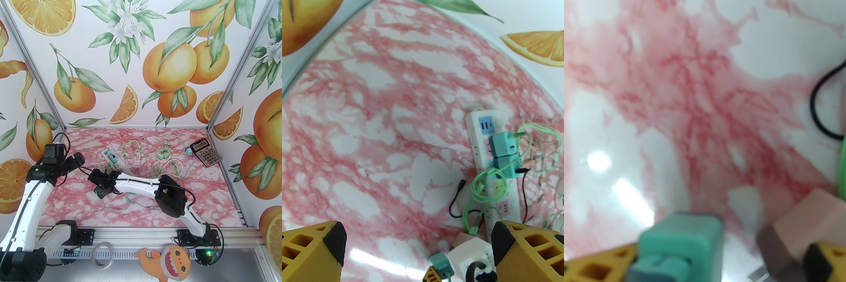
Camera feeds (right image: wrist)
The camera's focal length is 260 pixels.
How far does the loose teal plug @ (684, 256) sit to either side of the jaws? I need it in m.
left by 0.016
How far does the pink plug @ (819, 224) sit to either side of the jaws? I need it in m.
right by 0.034
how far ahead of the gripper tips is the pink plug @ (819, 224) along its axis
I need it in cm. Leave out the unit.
1.1
